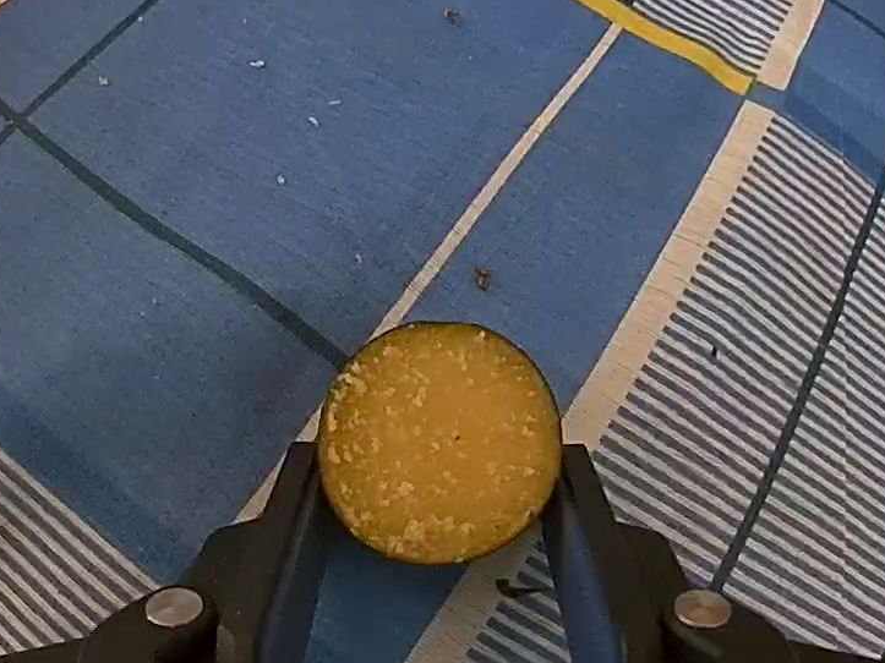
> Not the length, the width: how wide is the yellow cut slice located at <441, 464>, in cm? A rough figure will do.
Around 3 centimetres
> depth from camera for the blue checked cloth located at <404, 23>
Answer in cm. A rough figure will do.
Around 17 centimetres
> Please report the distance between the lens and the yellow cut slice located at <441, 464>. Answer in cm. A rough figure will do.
Around 10 centimetres
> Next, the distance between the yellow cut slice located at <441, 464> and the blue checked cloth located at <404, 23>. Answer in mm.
Around 105 millimetres
